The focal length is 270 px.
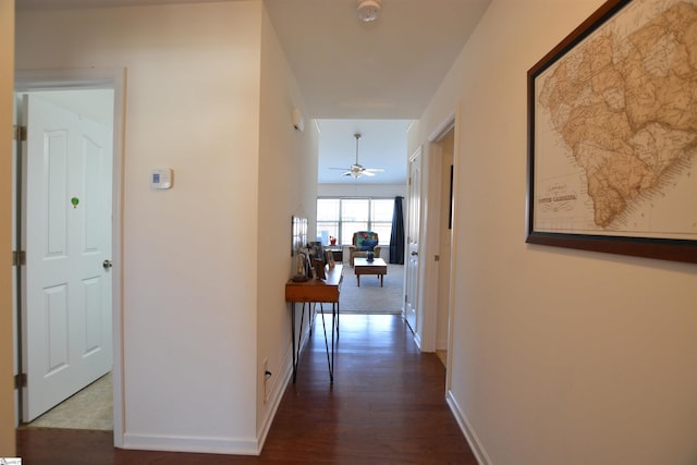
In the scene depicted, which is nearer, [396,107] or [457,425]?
[457,425]

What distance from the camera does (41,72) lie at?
1505 mm

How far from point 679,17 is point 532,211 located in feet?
2.05

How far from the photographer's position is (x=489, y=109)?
4.85 feet

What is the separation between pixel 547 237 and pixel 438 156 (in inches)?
72.2

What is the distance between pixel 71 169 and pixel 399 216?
7.63 m

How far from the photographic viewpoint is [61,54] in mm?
1510

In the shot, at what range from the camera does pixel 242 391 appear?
1499 millimetres

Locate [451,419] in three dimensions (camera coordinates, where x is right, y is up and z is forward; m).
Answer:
(0.69, -1.25, 1.82)

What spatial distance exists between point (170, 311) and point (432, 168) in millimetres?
2415

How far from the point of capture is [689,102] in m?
0.59

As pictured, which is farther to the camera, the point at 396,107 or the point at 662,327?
the point at 396,107

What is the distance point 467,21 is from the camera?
1.59 metres

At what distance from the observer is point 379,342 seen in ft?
9.73

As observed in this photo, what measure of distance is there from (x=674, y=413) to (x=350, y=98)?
2.72 meters

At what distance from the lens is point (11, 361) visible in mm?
842

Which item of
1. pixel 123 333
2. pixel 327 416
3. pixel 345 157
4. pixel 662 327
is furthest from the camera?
pixel 345 157

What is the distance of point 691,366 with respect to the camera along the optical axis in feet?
1.93

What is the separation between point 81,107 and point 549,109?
2946 millimetres

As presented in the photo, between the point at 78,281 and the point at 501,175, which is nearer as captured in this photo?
the point at 501,175

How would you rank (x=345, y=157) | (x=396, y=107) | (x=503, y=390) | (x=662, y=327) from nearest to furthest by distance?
(x=662, y=327), (x=503, y=390), (x=396, y=107), (x=345, y=157)

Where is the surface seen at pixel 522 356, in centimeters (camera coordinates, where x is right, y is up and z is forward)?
(73, -52, 115)

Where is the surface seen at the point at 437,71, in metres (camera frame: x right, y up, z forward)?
(0.69, 1.25, 2.11)
